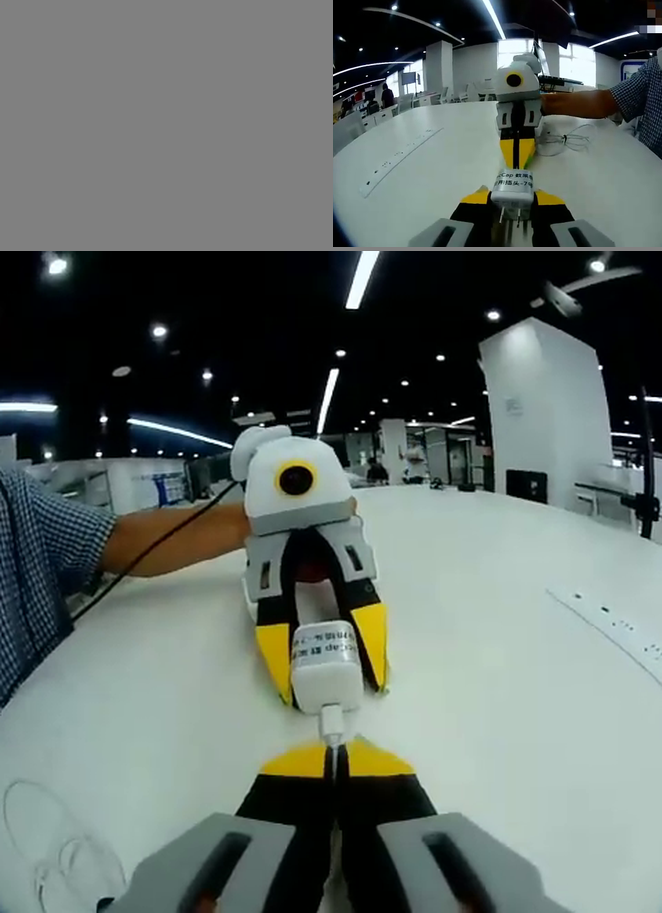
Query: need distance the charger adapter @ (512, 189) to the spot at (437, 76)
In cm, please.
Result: 460.6
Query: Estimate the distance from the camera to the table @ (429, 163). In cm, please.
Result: 19.6
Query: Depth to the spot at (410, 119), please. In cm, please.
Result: 52.2
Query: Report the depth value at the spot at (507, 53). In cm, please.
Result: 442.6
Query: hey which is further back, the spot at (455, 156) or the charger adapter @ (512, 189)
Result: spot at (455, 156)
